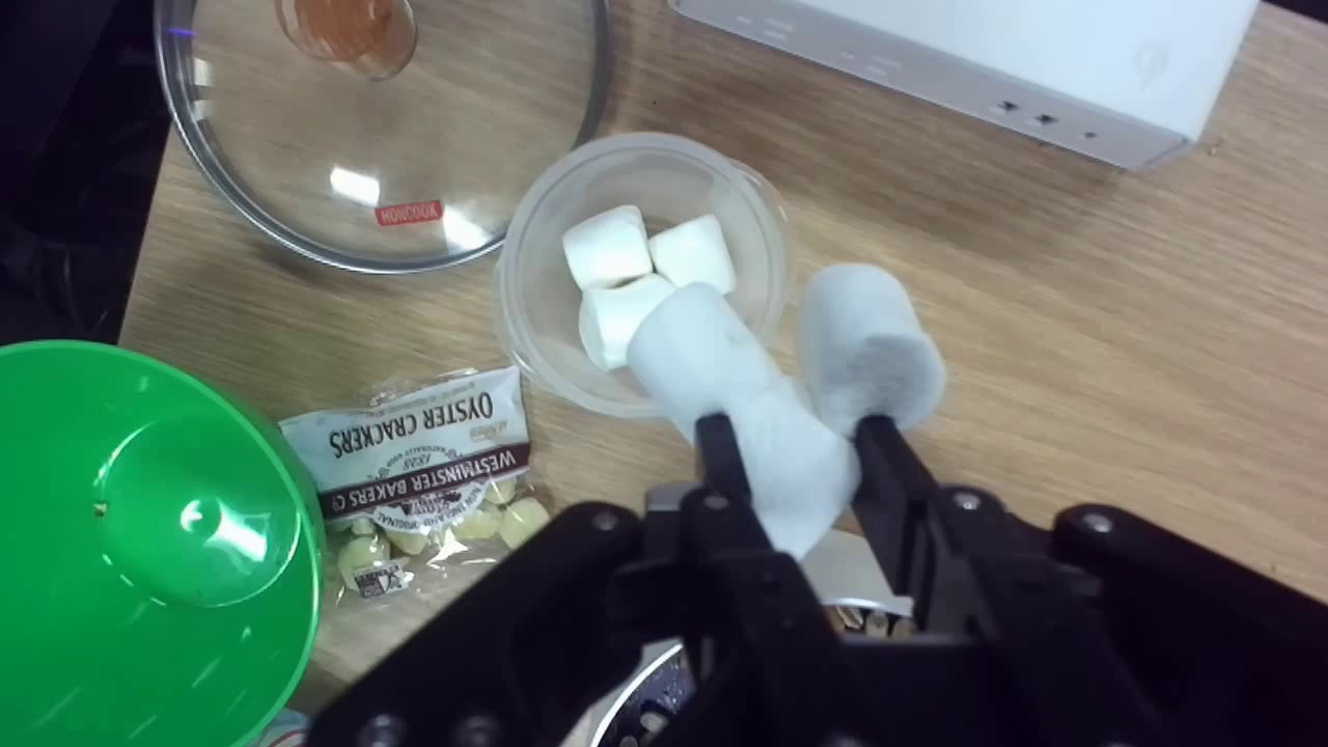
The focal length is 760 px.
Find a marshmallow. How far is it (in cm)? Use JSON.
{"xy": [606, 247], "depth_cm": 24.2}
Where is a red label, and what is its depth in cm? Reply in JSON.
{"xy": [412, 211], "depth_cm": 28.3}
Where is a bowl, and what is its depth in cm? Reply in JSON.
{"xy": [163, 522], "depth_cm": 31.4}
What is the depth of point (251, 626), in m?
0.305
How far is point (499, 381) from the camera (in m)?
0.302
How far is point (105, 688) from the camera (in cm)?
28.7
